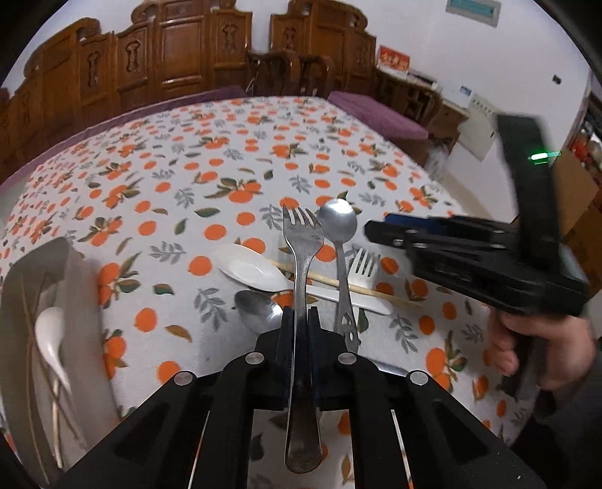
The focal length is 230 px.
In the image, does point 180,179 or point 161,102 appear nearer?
point 180,179

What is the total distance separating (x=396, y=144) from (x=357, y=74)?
2.207 feet

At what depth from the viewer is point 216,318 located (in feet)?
0.539

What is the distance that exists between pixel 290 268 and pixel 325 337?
10.9 cm

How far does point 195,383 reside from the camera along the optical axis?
0.065m

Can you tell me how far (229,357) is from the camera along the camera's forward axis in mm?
148

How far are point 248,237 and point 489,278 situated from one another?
19.6 cm

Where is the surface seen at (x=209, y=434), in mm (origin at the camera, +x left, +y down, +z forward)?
(24, 47, 44)

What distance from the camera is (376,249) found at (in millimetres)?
233

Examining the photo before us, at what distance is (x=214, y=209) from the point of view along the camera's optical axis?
0.231m

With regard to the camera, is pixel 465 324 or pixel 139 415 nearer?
pixel 139 415

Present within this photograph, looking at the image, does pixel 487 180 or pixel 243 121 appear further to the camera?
pixel 487 180

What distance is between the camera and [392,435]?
44 millimetres

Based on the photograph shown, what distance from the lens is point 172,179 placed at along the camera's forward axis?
0.827 ft

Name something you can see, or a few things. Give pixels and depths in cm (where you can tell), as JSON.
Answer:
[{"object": "metal spoon", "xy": [338, 222], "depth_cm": 21.0}, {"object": "metal fork", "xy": [302, 233], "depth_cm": 17.9}, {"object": "white plastic spoon", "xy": [251, 269], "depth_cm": 18.3}, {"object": "white open holder", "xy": [81, 286]}, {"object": "white plastic fork", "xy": [364, 263], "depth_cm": 21.8}, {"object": "chopstick", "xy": [366, 290], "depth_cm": 19.2}]

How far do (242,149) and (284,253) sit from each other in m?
0.201

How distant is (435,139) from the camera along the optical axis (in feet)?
3.998

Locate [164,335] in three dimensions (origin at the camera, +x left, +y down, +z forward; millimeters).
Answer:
(104, 61, 147)
